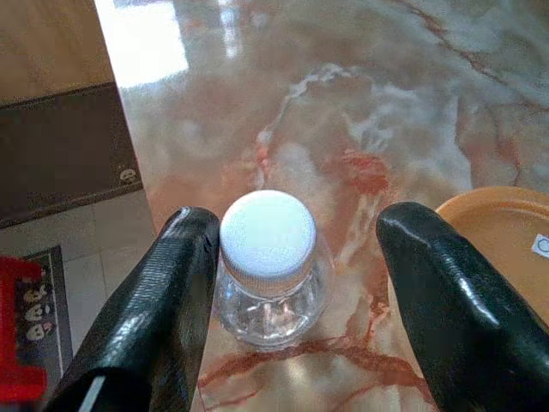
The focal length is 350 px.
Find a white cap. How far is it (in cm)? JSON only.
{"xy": [268, 235], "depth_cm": 9.6}
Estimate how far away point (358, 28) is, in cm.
34.6
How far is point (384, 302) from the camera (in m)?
0.228
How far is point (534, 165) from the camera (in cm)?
27.9
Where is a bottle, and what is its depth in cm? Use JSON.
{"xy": [275, 270], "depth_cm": 9.1}
